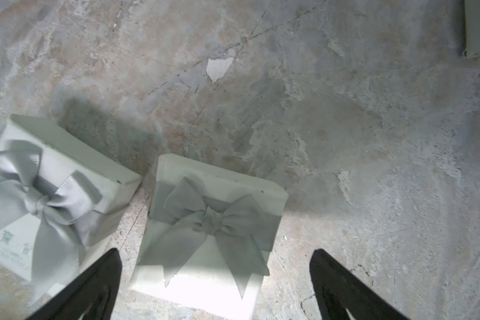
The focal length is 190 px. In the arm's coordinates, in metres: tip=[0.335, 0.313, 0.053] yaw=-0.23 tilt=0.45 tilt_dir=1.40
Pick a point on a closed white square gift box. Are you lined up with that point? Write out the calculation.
Closed white square gift box: pixel (210, 233)
Where the gripper would land: (215, 250)
Gap right in the image ≈ -0.002 m
Gap up in the image ≈ 0.010 m
Image right, in the arm's axes = (cos(yaw), sin(yaw)) = (cos(-0.23), sin(-0.23)) = (0.974, -0.228)
Image up, in the arm's axes = (-sin(yaw), cos(yaw)) = (0.228, 0.974)
Move = gap right × image right + gap up × image up = -0.002 × (0.974, -0.228) + 0.010 × (0.228, 0.974) = (0.000, 0.010) m
New position = tip + move = (0.335, 0.313) + (0.000, 0.010) = (0.335, 0.323) m
Distance to move = √(0.000² + 0.010²) = 0.010 m
Lined up (within 0.02 m)? 0.010 < 0.02, so yes
